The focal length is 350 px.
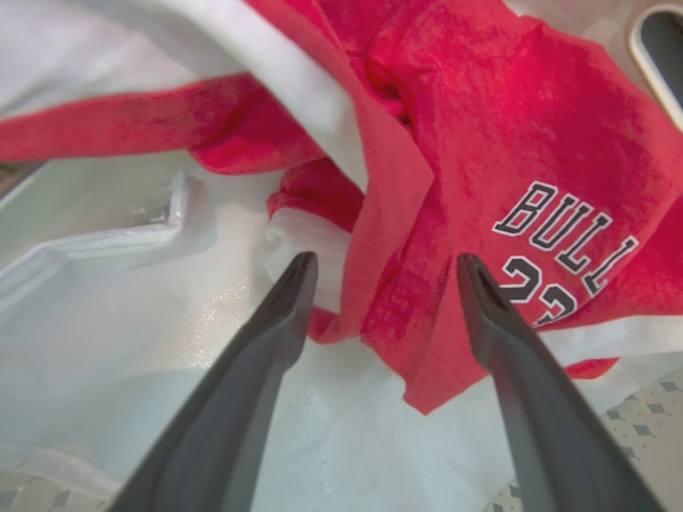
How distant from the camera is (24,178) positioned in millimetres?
86

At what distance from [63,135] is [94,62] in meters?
0.02

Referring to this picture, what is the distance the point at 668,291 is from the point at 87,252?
7.88 inches

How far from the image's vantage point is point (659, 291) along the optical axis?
11.4 centimetres

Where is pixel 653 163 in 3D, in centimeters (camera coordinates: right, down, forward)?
(10.3, -3.1, 10.1)

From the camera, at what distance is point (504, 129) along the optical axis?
113mm

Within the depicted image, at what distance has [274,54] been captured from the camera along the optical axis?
0.210ft

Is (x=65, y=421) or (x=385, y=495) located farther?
(x=385, y=495)

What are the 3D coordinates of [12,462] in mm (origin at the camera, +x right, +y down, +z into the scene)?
(-108, 68, 119)

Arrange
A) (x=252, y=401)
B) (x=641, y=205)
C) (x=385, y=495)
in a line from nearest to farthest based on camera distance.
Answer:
(x=252, y=401) < (x=641, y=205) < (x=385, y=495)

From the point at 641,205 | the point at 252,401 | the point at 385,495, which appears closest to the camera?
the point at 252,401

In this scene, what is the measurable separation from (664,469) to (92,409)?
23.1 cm

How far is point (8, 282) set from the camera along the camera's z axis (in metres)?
0.10

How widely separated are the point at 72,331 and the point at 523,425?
13.9cm

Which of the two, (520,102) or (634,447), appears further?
(634,447)

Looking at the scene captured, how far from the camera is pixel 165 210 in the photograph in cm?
12.6

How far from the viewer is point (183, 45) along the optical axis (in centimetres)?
6.8

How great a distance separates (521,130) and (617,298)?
0.07 metres

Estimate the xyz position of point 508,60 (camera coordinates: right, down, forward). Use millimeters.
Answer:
(58, -69, 112)

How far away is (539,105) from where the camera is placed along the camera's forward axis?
0.11m

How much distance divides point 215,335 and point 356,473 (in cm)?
10.1

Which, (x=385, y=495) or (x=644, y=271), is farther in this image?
(x=385, y=495)

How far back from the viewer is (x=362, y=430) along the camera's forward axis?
0.18 metres
